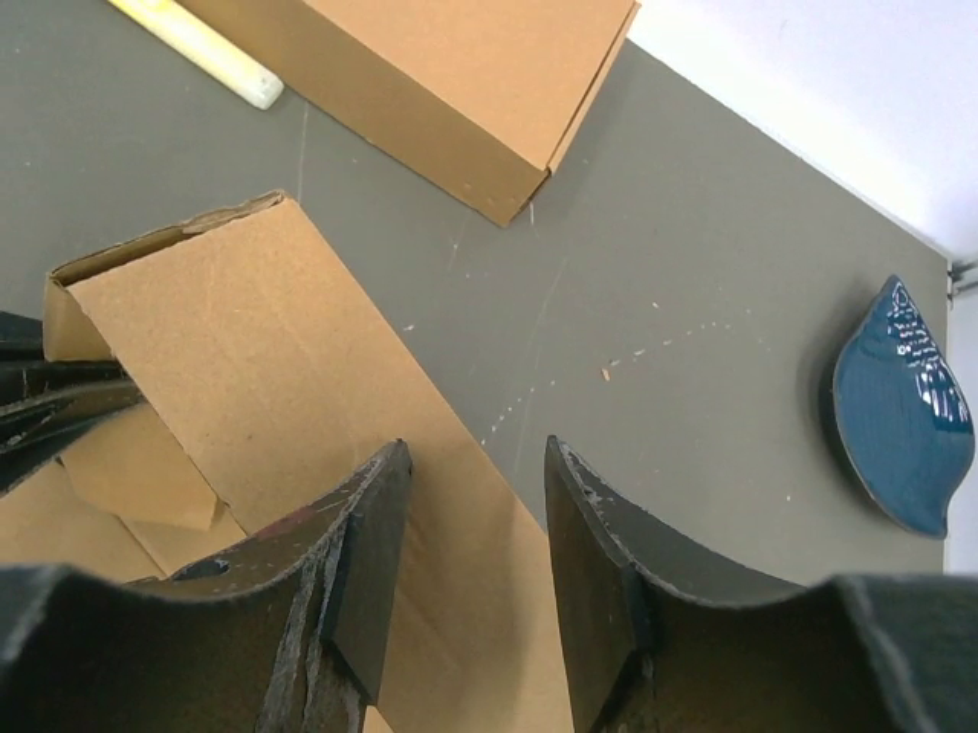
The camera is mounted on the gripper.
- the yellow marker seen at 239,72 camera depth: 34.6 cm
- the box seen at 474,90 camera depth: 34.4 cm
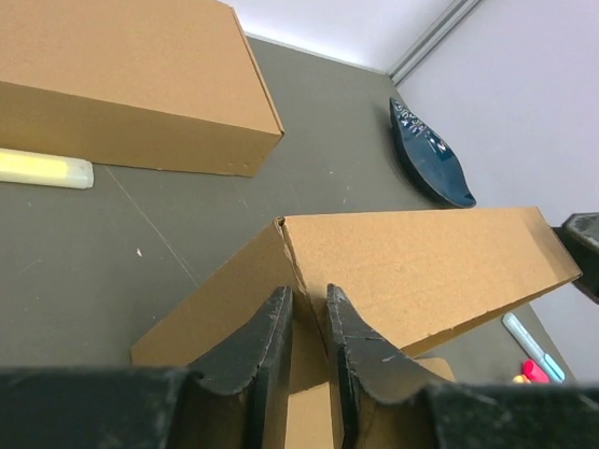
- the box seen at 116,74 camera depth: 30.5 cm
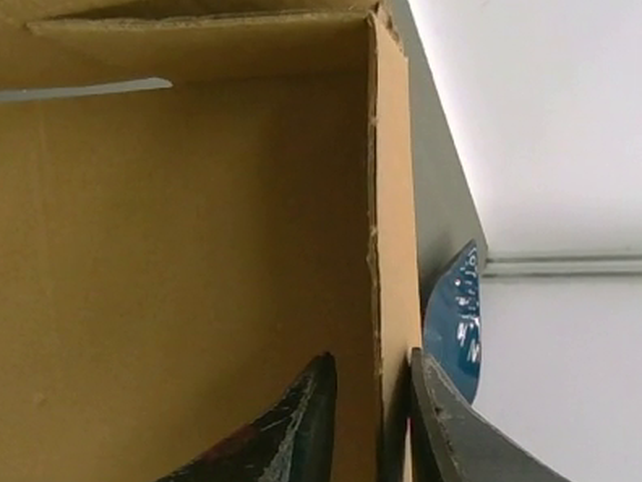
- the box seen at 109,273 camera depth: 17.0 cm
